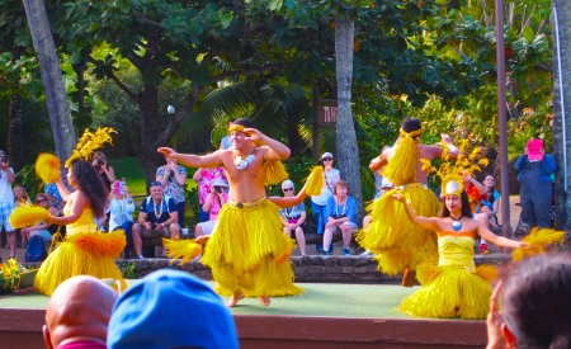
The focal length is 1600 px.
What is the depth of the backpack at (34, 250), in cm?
1674.5
